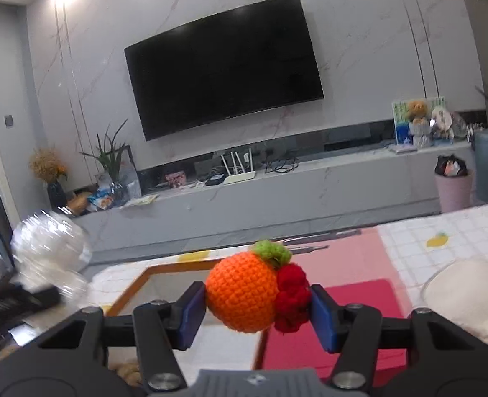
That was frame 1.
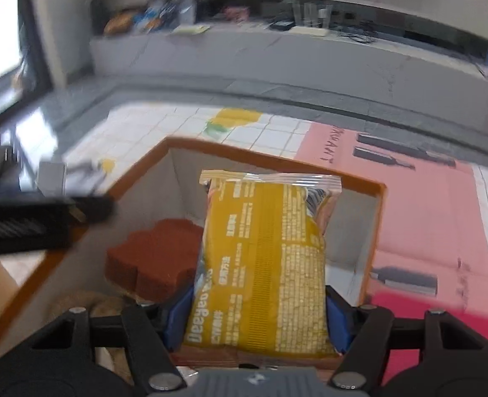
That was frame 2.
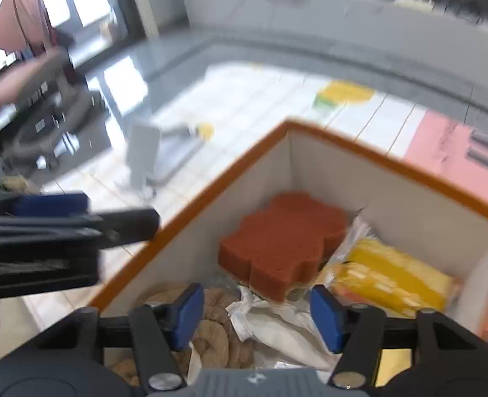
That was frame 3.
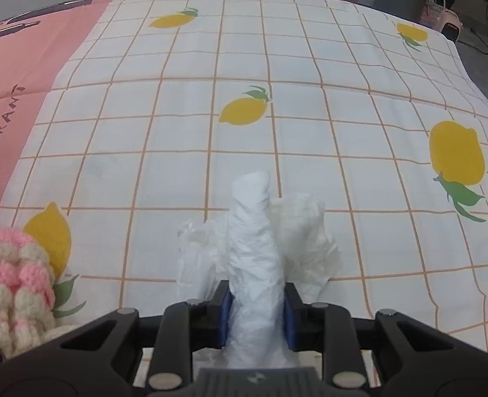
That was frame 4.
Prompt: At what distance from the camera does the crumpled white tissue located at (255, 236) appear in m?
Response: That's 0.12m.

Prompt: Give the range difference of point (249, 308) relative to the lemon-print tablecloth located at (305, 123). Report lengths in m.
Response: Looks like -0.13m.

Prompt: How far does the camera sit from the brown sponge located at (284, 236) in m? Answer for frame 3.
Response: 0.24m.

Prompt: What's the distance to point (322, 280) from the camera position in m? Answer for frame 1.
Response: Close to 0.49m.

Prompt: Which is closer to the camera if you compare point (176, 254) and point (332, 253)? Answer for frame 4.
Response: That would be point (332, 253).

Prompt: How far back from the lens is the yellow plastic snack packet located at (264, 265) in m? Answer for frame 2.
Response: 0.12m, roughly.

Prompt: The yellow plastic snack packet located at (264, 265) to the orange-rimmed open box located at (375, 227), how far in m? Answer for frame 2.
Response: Around 0.12m.

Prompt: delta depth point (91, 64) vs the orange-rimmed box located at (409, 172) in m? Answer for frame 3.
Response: Close to 1.83m.

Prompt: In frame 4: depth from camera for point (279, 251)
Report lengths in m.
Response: 0.12m, roughly.

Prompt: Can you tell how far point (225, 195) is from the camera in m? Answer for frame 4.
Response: Around 0.20m.

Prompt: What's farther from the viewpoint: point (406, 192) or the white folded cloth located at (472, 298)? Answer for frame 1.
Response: It would be point (406, 192).

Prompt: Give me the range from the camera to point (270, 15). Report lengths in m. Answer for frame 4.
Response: Around 0.34m.

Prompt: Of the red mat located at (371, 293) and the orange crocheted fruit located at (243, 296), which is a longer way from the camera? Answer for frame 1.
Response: the red mat

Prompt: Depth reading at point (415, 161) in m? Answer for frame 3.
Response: 0.35m from the camera.

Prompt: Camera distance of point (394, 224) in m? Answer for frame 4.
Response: Close to 0.20m.

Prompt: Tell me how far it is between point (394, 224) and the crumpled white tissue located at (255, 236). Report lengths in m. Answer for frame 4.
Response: That's roughly 0.12m.

